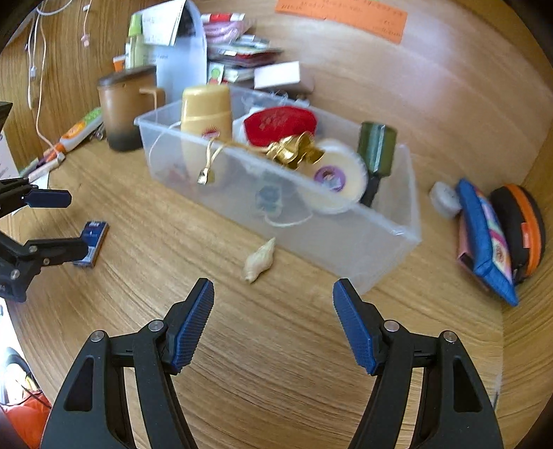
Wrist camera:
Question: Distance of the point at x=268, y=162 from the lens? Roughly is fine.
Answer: Looking through the camera, the point at x=268, y=162 is about 13 cm away.

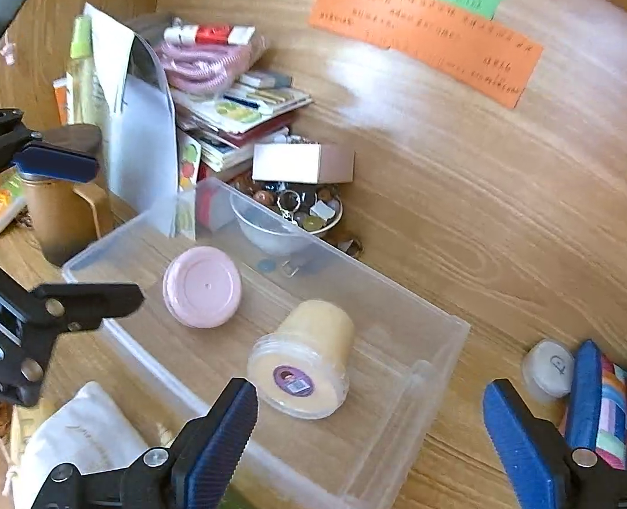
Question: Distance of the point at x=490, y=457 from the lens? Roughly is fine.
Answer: Looking through the camera, the point at x=490, y=457 is about 24 cm away.

